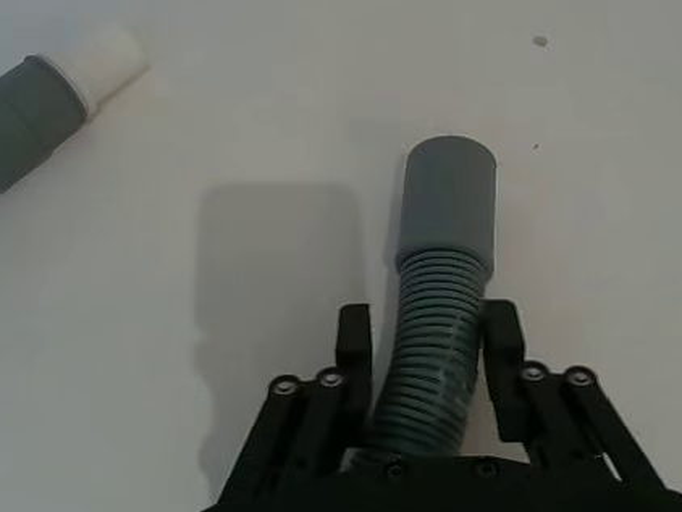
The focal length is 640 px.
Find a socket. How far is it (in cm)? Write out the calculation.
Location: (448, 199)
Opposite edges: (401, 202), (496, 210)
Size in the image = √((496 − 401)² + (210 − 202)²) = 95 px
Real size ≈ 2.8 cm
Distance = focal length × real size ÷ size in the image = 640 × 2.8 ÷ 95 = 18.9 cm
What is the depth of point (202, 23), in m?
0.256
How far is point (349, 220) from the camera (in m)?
0.213
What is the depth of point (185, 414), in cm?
17.7
